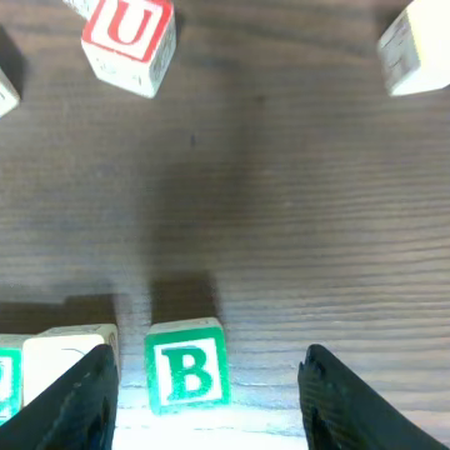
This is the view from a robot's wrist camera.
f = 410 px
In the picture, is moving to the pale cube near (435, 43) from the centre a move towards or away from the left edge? away from
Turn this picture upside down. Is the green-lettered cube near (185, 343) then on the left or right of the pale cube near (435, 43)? right
